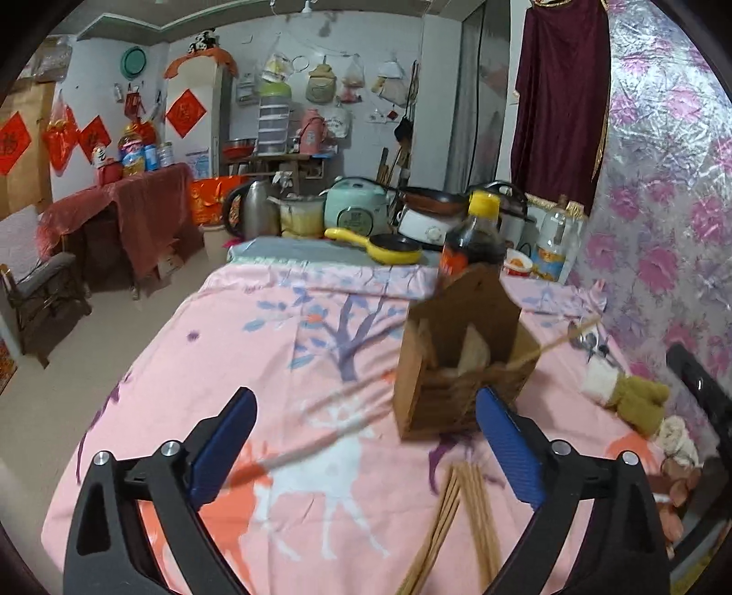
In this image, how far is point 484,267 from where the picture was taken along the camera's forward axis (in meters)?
0.269

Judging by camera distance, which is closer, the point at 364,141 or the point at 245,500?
the point at 245,500

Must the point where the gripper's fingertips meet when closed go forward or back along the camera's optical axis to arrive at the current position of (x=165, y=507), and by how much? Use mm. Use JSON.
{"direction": "back", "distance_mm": 89}

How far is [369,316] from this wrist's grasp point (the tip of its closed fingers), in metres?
0.388

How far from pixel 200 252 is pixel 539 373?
2335 mm

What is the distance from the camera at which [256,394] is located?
0.341 meters

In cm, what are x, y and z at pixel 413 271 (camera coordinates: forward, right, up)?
(66.4, 11.1, 9.7)

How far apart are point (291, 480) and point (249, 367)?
18.4 cm

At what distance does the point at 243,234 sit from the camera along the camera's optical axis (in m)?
0.908

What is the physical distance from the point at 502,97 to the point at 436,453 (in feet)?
8.617

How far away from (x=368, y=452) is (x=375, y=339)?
20.4cm

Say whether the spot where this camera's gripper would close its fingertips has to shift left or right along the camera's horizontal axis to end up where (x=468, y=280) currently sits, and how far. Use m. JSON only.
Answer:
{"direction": "right", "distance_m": 0.104}

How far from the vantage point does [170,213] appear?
4.769 ft

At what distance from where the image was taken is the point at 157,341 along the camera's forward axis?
0.392 m

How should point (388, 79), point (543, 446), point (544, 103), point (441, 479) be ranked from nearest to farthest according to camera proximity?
point (543, 446)
point (441, 479)
point (544, 103)
point (388, 79)

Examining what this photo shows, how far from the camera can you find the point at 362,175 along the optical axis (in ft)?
7.344

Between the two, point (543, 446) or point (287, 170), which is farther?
point (287, 170)

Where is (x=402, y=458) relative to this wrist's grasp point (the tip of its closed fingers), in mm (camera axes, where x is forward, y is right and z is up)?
(157, 40, -131)

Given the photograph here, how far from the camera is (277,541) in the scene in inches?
7.49

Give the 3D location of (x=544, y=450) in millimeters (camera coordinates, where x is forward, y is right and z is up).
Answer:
(65, 54, -42)

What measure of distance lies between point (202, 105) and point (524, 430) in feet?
8.473

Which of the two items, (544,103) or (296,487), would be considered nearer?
(296,487)

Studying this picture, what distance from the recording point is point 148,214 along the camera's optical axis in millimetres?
1221

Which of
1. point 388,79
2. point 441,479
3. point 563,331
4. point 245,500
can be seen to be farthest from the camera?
point 388,79

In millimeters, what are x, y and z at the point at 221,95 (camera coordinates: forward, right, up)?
(1575, -1206, 1790)

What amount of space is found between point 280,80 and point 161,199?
139.8cm

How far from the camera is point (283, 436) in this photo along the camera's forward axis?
29.2 centimetres
